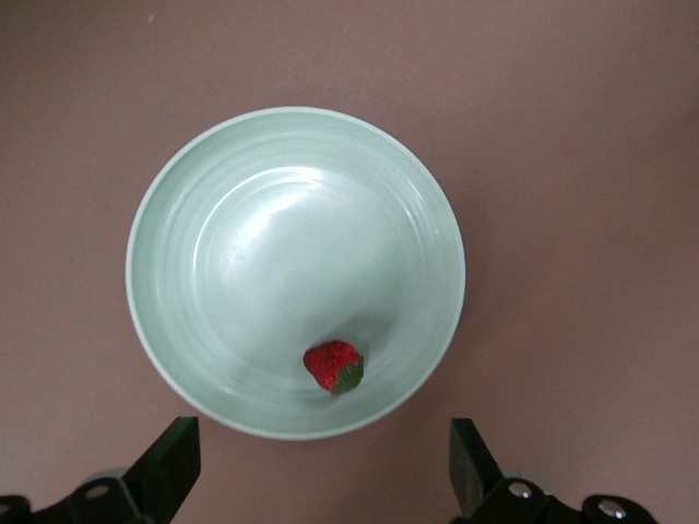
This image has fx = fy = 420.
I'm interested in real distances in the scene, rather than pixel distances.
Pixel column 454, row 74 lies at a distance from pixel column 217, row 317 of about 0.215 metres.
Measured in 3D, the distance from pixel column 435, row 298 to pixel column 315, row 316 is 0.077 metres.
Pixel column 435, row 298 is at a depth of 0.268 metres.
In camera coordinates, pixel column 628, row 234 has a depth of 0.292 metres.
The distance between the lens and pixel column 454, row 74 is 0.268 metres.
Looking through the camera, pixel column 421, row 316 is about 0.271 metres away.
